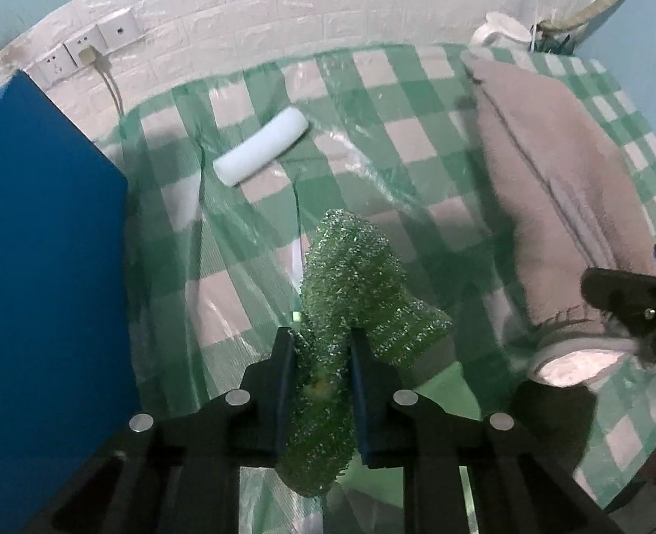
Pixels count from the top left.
<question>Which of these two is further from the camera: the point at [157, 163], the point at [110, 40]? Answer in a sentence.</question>
<answer>The point at [110, 40] is the more distant one.</answer>
<question>Tell me if the point at [209, 27] is nearer to the camera than 1 m.</question>
<answer>Yes.</answer>
<question>The point at [445, 63] vs the point at [326, 182]: is the first one nearer the camera?</question>
<answer>No.</answer>
<question>What distance separates the point at [433, 82] from the camera? Tell me briefly.</question>
<answer>Around 0.222 m.</answer>
